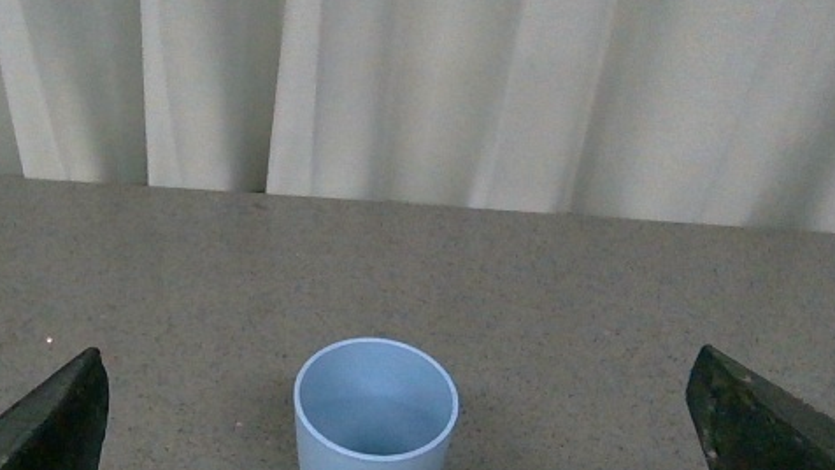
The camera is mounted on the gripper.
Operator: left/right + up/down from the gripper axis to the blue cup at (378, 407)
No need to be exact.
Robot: It's 1 inch to the right and 8 inches down.
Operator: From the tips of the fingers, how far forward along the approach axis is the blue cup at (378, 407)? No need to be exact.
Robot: Something like 8 inches.
